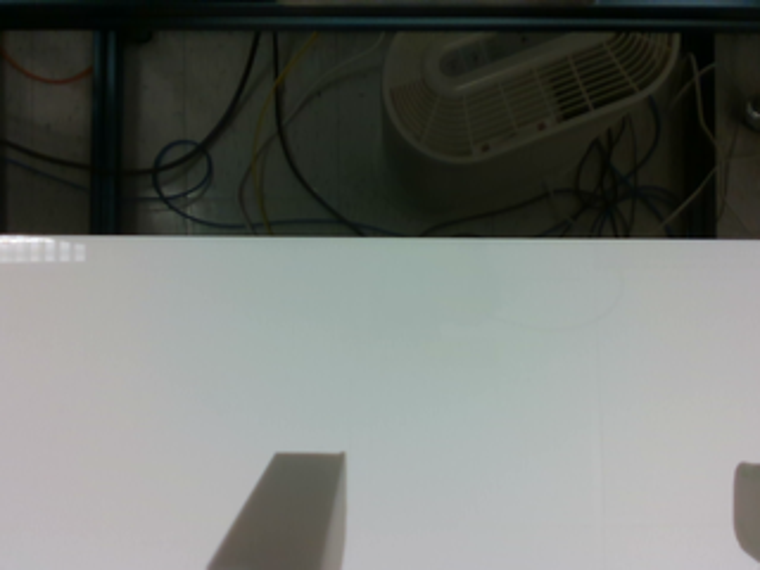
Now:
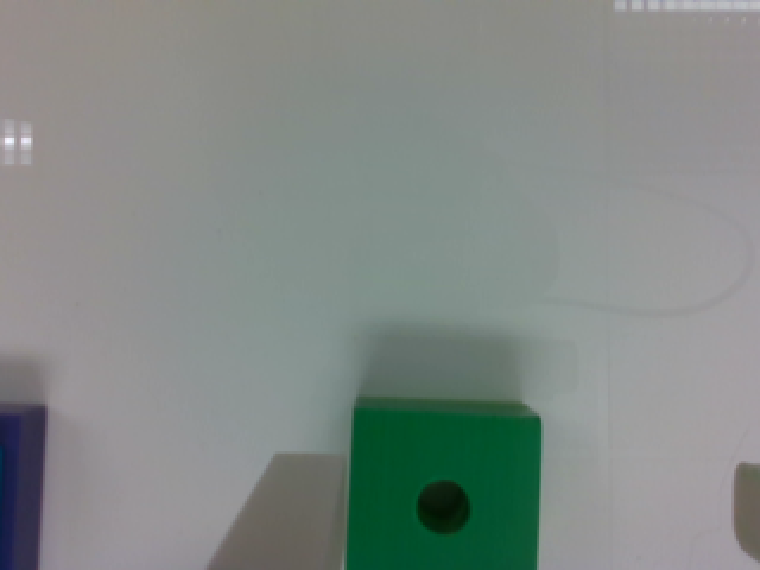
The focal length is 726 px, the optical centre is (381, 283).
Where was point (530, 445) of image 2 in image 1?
out of view
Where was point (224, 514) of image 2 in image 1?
out of view
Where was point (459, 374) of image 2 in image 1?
out of view
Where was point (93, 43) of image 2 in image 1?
[246, 434]
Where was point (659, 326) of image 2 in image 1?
out of view
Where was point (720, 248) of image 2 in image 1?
[606, 552]
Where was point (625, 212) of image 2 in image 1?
[551, 531]
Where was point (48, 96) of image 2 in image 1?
[220, 465]
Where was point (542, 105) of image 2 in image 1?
[502, 468]
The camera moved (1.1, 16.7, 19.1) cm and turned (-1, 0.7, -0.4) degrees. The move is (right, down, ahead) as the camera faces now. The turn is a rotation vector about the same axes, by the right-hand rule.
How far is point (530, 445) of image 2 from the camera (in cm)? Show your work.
Match in image 1: out of view, so can't triangulate
Depth ≈ 22.0 cm
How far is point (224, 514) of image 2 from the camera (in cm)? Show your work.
Match in image 1: out of view, so can't triangulate
Depth ≈ 25.1 cm
